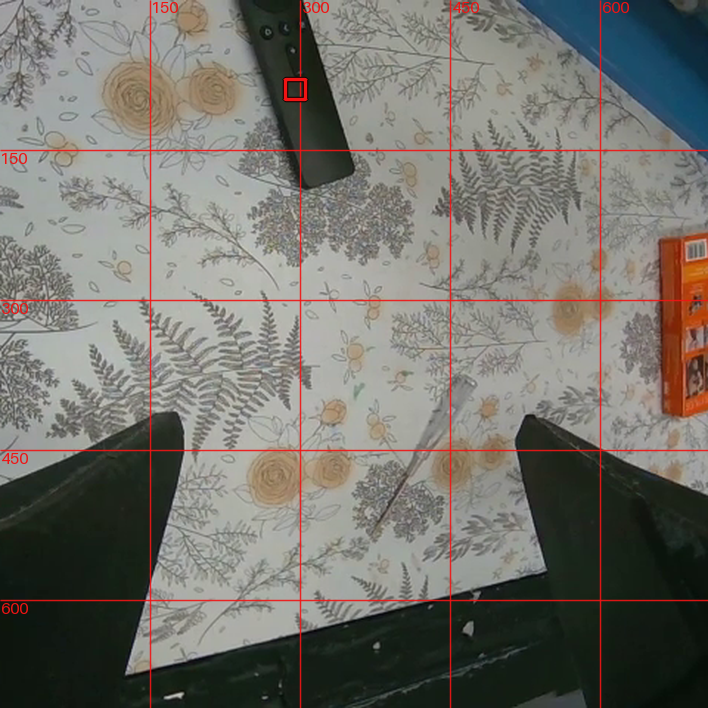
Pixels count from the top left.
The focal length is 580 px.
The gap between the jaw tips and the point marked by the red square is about 26.6cm.
